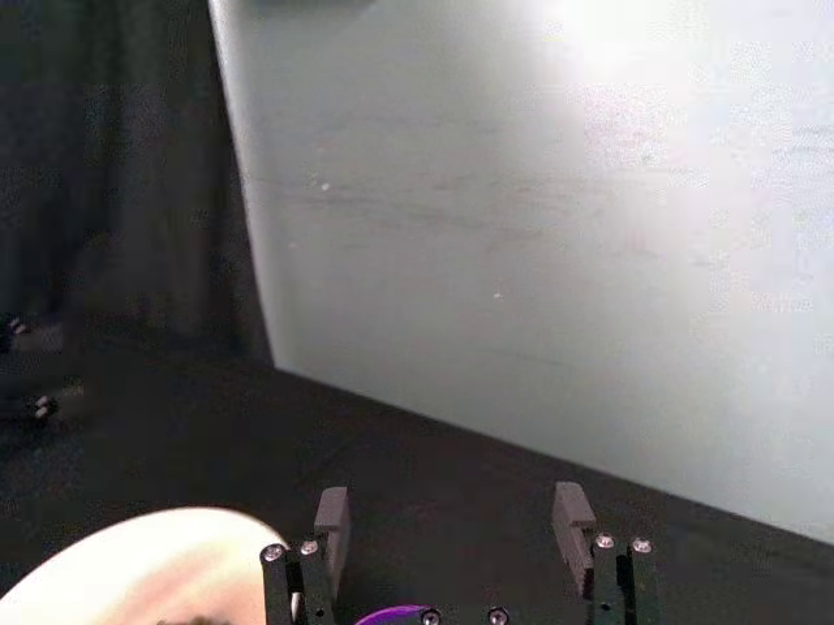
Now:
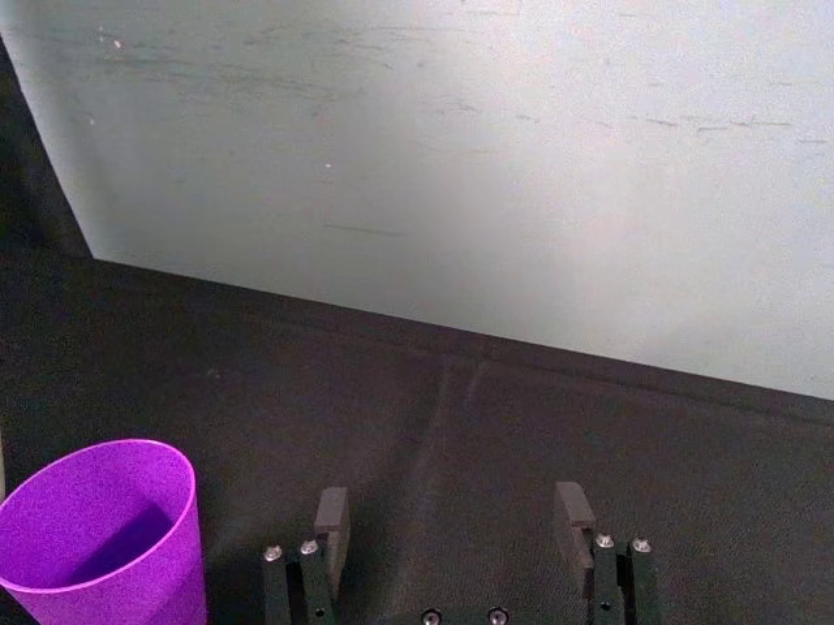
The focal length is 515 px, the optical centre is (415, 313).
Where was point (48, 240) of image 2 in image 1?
[244, 342]
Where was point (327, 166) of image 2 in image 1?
[497, 295]
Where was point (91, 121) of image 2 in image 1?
[292, 245]
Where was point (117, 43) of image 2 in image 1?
[326, 186]
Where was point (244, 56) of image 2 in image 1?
[432, 199]
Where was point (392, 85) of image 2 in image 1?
[569, 228]
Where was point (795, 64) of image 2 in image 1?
out of view
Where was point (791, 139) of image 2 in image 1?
out of view
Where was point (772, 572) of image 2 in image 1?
out of view
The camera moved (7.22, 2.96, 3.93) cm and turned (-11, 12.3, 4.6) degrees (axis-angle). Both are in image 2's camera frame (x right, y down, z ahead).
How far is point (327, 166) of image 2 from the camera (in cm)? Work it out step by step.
Same point in image 1: (497, 295)
Lens distortion: small
With the camera's turn undone = (497, 295) rotated by (11, -12.3, -4.6) degrees = (380, 192)
Disparity in x = 380 - 327 = 53 px
Pixels from centre = 380 - 415 = -35 px
Depth = (focal length * move right - pixels from centre * move ahead) / disparity = (515 * 7.22 - (-35) * 3.93) / 53 = (3718.3 - (-137.55)) / 53 = 3855.85 / 53 = 72.8 cm
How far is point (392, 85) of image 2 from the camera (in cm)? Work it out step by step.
Same point in image 1: (569, 228)
Lens distortion: small
With the camera's turn undone = (569, 228) rotated by (11, -12.3, -4.6) degrees = (448, 119)
Disparity in x = 448 - 392 = 56 px
Pixels from centre = 448 - 415 = 33 px
Depth = (focal length * move right - pixels from centre * move ahead) / disparity = (515 * 7.22 - 33 * 3.93) / 56 = (3718.3 - 129.69) / 56 = 3588.61 / 56 = 64.1 cm
